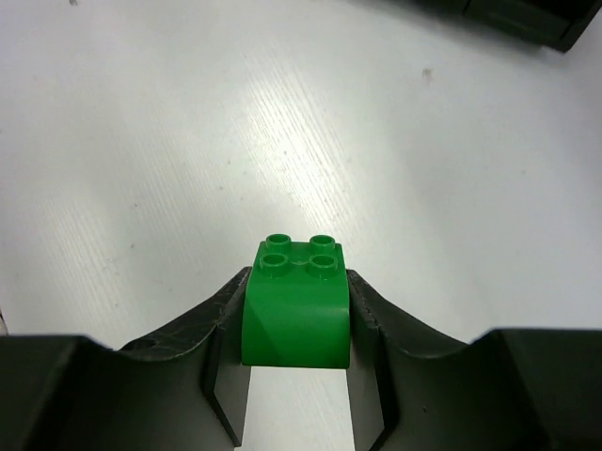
Question: What's the difference between how far the spot at pixel <498, 103> is and how far the spot at pixel <144, 339> is from the camera?
(A) 31 cm
(B) 5 cm
(C) 9 cm
(D) 17 cm
Answer: (A) 31 cm

Question: Give me the direct distance from the spot at pixel <240, 346> to the spot at pixel <124, 109>.
(A) 15 cm
(B) 30 cm
Answer: (B) 30 cm

Question: Pick the farther one: the spot at pixel <556, 429> or the spot at pixel <124, 109>.
(A) the spot at pixel <556, 429>
(B) the spot at pixel <124, 109>
Answer: (B) the spot at pixel <124, 109>

Question: Please give distance of the spot at pixel <498, 103> from the spot at pixel <556, 429>.
(A) 28 cm
(B) 67 cm
(C) 18 cm
(D) 43 cm
Answer: (D) 43 cm

